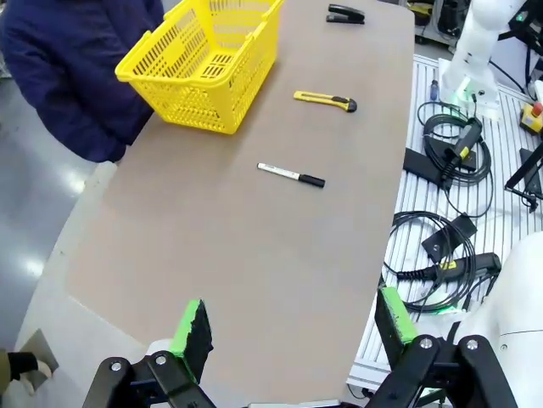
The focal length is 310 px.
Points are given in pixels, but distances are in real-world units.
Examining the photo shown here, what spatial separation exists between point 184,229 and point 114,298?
7.75 inches

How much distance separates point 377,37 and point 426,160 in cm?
38.0

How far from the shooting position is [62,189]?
1.802 meters

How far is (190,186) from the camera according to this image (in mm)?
603

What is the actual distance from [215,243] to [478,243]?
0.607 m

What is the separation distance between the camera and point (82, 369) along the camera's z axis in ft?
4.205

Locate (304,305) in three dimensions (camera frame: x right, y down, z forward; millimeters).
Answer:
(56, 161, 481)

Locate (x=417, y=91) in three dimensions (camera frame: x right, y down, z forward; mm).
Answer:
(465, -363, 848)

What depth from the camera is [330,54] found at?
734 millimetres

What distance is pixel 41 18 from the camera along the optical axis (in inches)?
18.42

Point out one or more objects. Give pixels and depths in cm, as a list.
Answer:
- black cap [313,180]: 56.9 cm
- black stapler [345,14]: 77.4 cm
- yellow-and-black utility knife [324,101]: 65.2 cm
- yellow basket [204,64]: 75.3 cm

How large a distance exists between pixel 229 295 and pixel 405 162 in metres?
0.535

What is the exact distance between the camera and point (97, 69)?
63.5 centimetres

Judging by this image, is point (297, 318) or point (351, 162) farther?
point (351, 162)

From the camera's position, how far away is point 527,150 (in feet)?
2.268

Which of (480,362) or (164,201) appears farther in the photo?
(164,201)

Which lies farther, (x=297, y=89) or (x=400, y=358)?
(x=297, y=89)

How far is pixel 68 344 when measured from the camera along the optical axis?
134.4 cm
